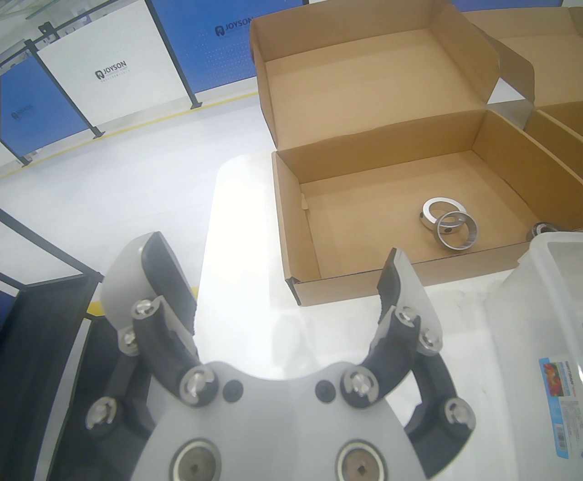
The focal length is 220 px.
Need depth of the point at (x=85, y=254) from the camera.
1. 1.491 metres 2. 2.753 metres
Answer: 1
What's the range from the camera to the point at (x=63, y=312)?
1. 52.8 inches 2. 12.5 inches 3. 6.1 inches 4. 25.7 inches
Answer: 4
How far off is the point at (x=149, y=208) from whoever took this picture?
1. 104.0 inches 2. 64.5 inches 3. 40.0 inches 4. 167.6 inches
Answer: 2
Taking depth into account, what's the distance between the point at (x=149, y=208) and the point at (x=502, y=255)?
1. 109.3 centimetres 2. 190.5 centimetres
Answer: 2
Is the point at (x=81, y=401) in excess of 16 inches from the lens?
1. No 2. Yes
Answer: 2
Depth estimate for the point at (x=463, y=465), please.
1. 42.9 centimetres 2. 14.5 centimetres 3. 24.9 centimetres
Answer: 2
